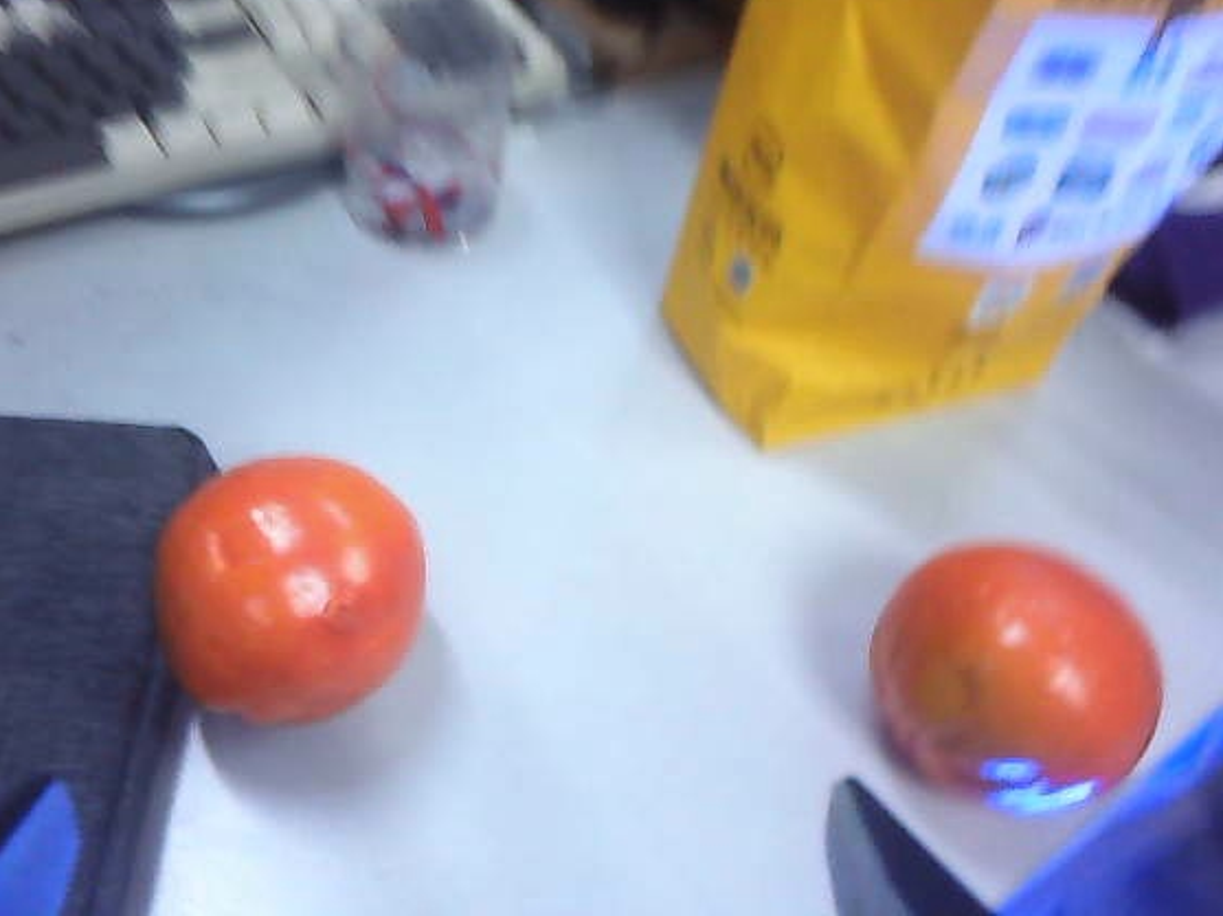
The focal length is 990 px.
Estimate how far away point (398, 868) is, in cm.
28.0
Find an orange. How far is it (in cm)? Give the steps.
Pixel: (1017, 673)
Endpoints: (973, 797), (1059, 554)
Apparent size = √((1059 − 973)² + (797 − 554)²) = 258 px
Actual size ≈ 7.3 cm
Depth = focal length × actual size ÷ apparent size = 990 × 7.3 ÷ 258 = 28.0 cm
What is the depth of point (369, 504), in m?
0.284
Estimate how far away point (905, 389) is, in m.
0.405
